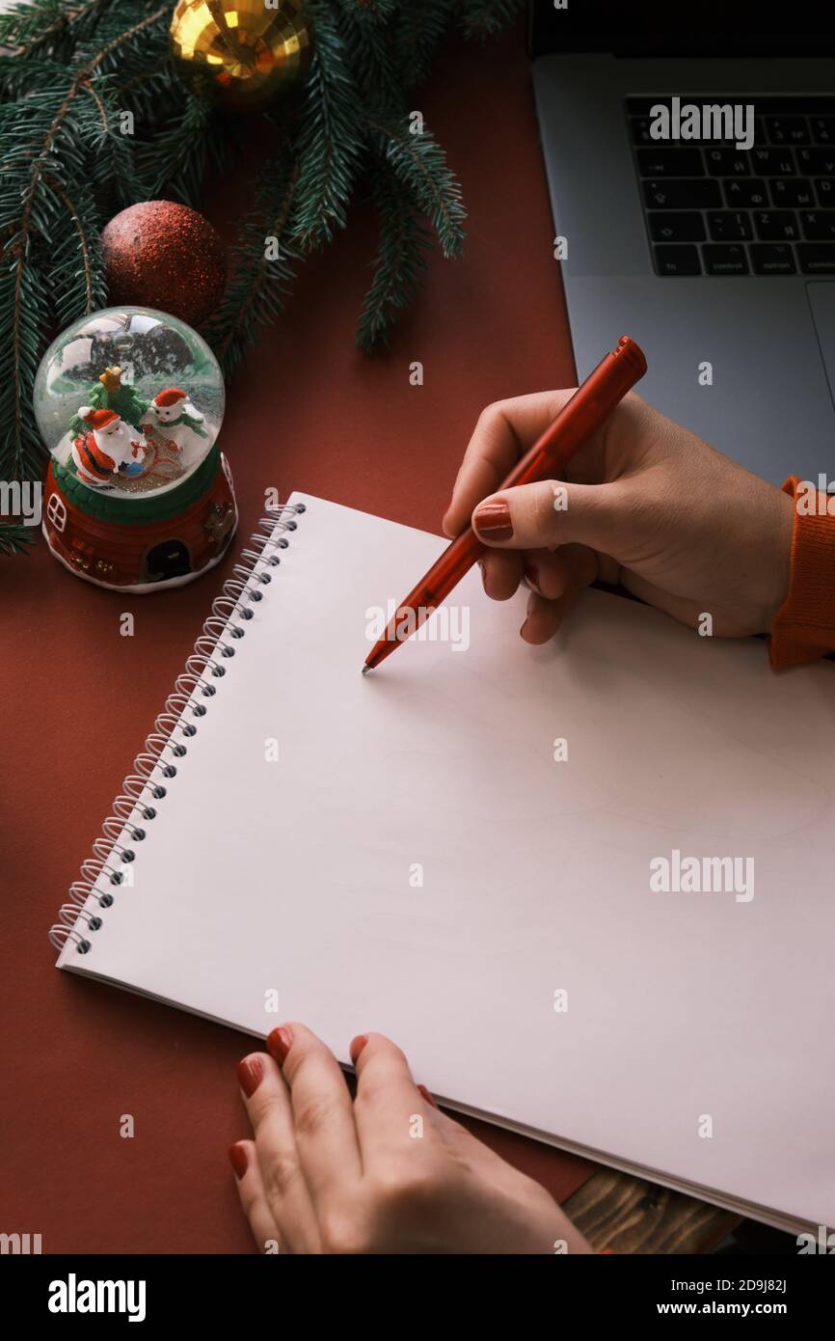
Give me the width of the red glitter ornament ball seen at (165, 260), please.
I'd say 4.7 centimetres.
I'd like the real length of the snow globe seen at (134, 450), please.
close to 9.2 centimetres
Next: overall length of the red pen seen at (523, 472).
Somewhere around 14.3 centimetres.
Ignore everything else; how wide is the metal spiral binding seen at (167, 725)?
Just about 1.3 centimetres.
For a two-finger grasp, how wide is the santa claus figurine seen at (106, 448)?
Looks like 2.2 centimetres.
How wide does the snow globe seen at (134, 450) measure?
Just about 5.4 centimetres.
